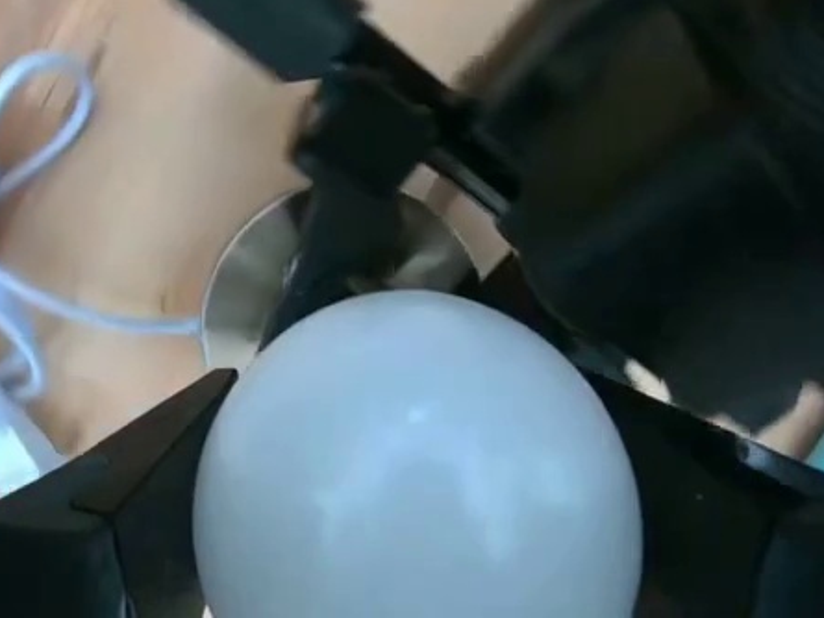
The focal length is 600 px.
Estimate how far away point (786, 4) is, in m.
0.070
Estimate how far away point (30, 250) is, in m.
0.194
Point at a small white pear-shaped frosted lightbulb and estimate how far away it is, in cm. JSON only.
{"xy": [415, 489], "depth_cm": 6.8}
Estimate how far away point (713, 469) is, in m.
0.068
